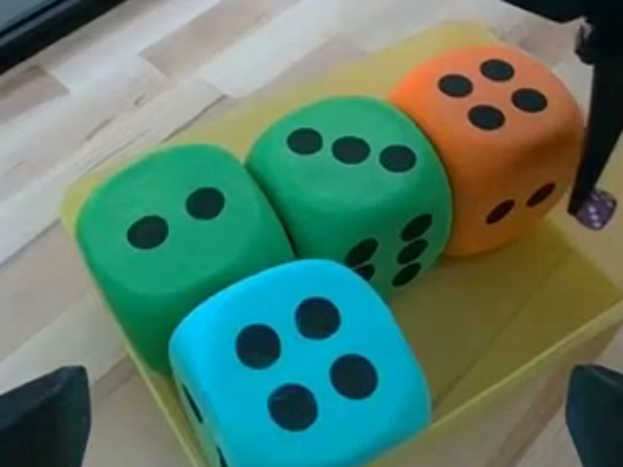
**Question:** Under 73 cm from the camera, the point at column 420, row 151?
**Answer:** Yep

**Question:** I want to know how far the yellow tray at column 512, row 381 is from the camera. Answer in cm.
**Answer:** 33.0 cm

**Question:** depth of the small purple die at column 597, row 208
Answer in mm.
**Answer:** 318 mm

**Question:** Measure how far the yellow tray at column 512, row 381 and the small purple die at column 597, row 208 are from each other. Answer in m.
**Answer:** 0.091 m

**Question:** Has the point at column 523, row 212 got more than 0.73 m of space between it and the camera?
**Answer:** Nope

